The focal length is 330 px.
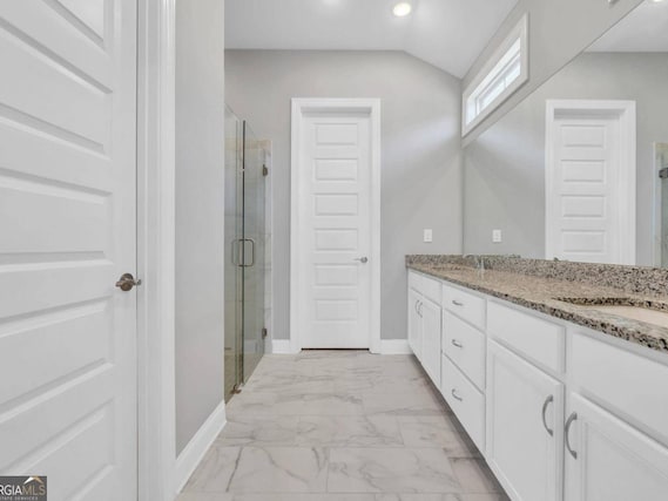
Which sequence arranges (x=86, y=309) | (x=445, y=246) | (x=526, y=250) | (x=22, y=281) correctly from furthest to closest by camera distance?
1. (x=445, y=246)
2. (x=526, y=250)
3. (x=86, y=309)
4. (x=22, y=281)

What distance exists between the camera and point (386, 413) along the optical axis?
6.57 feet

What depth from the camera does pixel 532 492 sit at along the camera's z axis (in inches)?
40.7

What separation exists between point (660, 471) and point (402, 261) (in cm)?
256

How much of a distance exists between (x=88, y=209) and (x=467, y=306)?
5.20 feet

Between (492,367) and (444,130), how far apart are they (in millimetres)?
2491

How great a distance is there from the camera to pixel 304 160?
10.6 ft

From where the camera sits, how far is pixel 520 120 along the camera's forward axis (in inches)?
84.0

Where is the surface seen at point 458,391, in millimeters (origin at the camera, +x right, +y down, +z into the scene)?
(658, 741, 1714)

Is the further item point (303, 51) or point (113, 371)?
point (303, 51)

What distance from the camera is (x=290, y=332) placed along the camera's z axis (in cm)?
313

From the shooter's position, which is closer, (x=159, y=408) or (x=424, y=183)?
(x=159, y=408)

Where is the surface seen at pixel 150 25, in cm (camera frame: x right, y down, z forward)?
(-67, -83, 125)

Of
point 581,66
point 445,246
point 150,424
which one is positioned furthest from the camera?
point 445,246

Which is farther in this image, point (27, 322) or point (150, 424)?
point (150, 424)

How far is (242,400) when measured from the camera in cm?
221

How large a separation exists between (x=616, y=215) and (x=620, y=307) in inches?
17.5

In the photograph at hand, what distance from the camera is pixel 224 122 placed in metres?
2.00

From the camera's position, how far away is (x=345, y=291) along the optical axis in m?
3.25

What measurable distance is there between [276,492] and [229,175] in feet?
5.60

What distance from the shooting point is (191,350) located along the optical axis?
1539 mm

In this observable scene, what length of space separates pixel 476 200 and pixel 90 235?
108 inches

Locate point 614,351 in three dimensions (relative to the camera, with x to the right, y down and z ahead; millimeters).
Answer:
(655, 235, 743)
